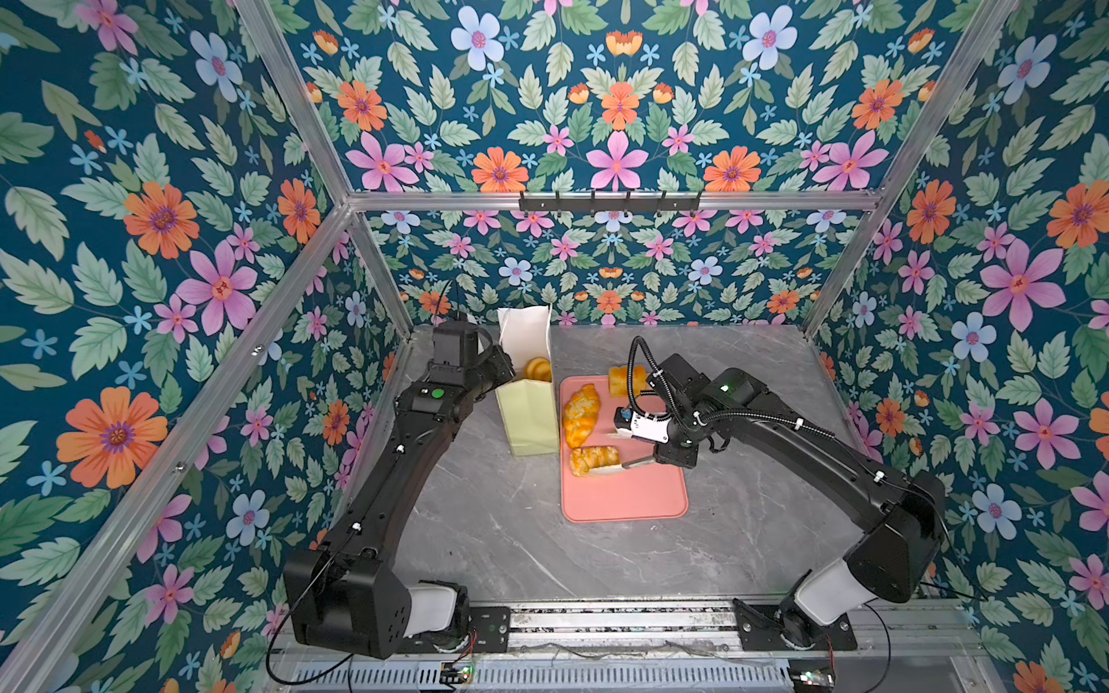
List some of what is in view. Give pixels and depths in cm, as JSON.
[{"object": "aluminium base rail", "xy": [931, 646], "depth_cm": 74.4}, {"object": "black hook rail", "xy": [558, 204], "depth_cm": 93.4}]
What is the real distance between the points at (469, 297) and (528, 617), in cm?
80.5
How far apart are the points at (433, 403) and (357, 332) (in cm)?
62.7
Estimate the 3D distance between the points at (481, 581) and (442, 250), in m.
0.768
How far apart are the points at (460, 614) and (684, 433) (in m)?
0.455
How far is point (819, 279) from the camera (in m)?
1.137
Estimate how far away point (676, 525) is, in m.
0.879
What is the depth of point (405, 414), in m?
0.536
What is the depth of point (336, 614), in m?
0.427
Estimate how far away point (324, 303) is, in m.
0.922
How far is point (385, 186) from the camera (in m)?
0.936
